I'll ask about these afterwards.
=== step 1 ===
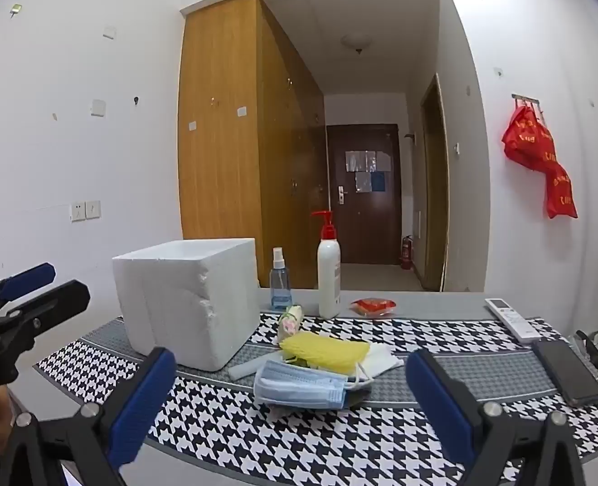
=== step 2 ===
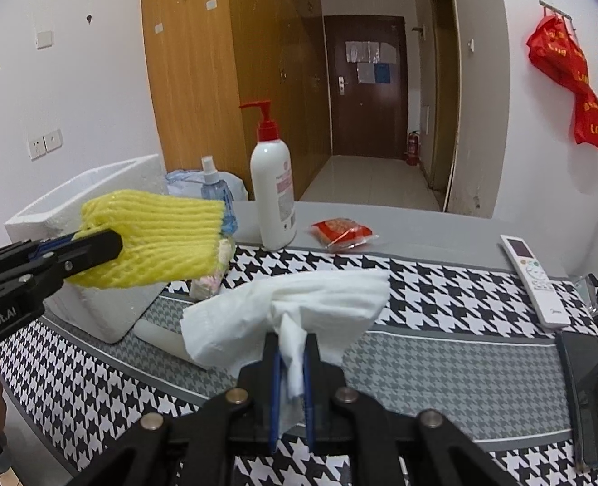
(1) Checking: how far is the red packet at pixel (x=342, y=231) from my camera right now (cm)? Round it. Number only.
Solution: 37
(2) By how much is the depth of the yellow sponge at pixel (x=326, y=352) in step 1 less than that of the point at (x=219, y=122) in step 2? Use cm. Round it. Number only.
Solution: 101
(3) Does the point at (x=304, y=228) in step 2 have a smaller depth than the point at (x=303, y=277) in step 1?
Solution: Yes.
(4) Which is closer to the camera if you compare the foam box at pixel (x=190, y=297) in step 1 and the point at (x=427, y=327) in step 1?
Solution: foam box at pixel (x=190, y=297) in step 1
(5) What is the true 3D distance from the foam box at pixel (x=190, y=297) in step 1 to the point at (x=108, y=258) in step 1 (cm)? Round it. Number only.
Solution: 116
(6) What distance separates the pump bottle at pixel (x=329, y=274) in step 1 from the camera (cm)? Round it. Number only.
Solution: 50
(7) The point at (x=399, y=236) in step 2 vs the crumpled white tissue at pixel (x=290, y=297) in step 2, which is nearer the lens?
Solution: crumpled white tissue at pixel (x=290, y=297) in step 2
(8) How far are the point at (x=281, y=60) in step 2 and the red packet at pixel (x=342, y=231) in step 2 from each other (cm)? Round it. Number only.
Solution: 191
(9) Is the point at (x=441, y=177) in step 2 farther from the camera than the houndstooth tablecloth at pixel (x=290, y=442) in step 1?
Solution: Yes.
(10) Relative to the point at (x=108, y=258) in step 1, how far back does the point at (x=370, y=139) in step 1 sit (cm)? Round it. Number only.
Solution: 259
